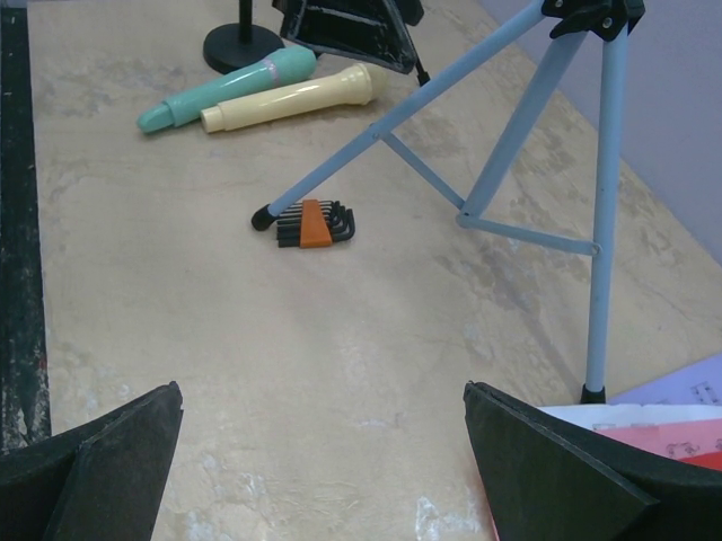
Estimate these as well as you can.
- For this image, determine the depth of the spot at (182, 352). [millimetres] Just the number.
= 398
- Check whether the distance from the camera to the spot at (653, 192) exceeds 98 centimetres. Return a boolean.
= False
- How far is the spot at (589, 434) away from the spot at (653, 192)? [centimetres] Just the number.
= 65.3
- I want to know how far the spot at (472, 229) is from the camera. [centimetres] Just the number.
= 54.5
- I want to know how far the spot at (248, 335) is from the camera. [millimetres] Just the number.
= 419
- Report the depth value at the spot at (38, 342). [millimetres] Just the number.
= 380
